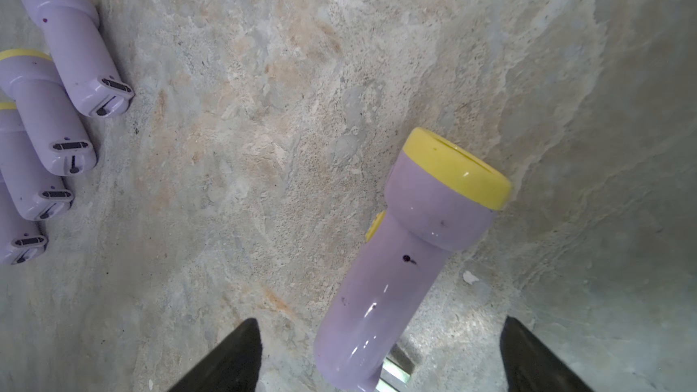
**Question:** Tell me the sideways offset of the plug prongs at pixel x=397, y=372 relative to the end effector. Use inches.
**Answer:** right 0.4in

**Question:** how much do we translate the arm in the plane at right angles to the fingers to target the flashlight at pixel x=404, y=260
Use inches.
**Answer:** right 0.4in; up 0.3in

**Question:** Give the along-axis distance from the fingertip plane to the plug prongs at pixel x=397, y=372. Use inches.
**Answer:** 1.1in

